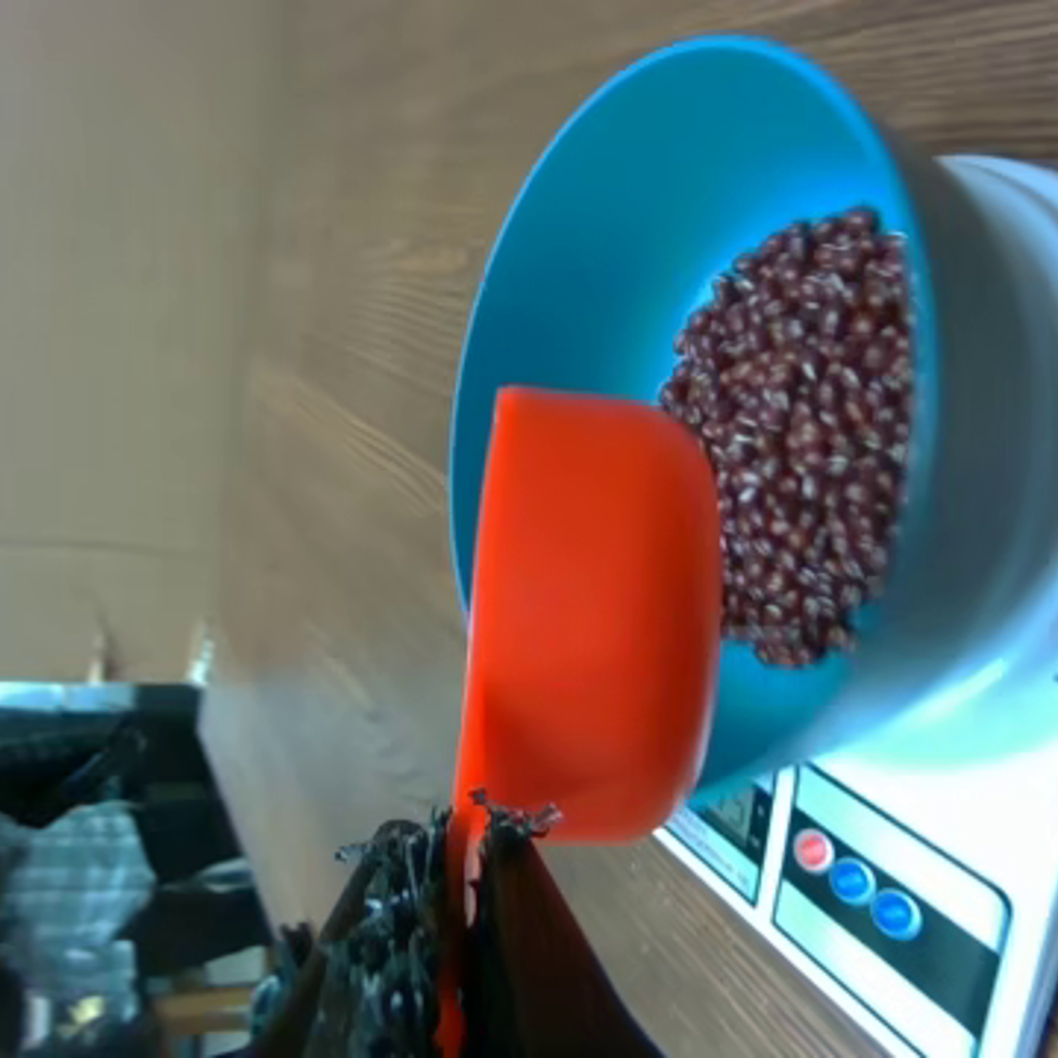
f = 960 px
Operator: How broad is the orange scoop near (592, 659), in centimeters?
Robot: Maybe 3.1 cm.
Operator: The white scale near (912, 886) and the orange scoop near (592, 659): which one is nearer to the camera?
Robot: The orange scoop.
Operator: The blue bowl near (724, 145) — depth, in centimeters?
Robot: The depth is 22.9 cm.
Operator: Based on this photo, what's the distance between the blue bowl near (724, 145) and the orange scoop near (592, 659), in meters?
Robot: About 0.165 m apart.
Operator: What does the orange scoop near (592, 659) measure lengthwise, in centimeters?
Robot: 5.6 cm end to end.
